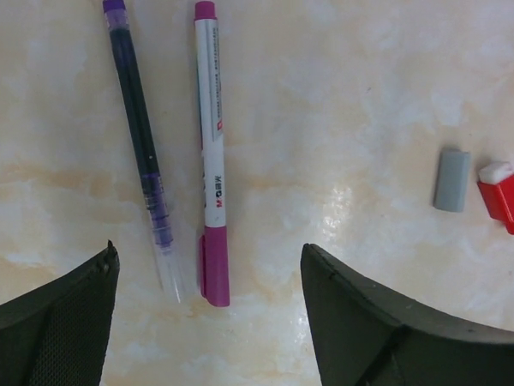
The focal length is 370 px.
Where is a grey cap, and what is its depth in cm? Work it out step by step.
Pixel: (455, 162)
Edges: (447, 210), (456, 149)
Size in pixels = √((456 − 447)² + (210 − 149)²) = 62 px
Physical size ≈ 3.1 cm
Distance from the camera = focal length × physical size ÷ size in pixels = 370 × 3.1 ÷ 62 = 18.5 cm
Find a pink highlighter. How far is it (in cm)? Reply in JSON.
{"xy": [212, 250], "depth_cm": 18.0}
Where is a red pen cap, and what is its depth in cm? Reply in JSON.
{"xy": [500, 189], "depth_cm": 18.5}
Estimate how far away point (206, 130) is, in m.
0.169
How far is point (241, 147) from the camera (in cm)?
18.1
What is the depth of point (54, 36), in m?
0.163
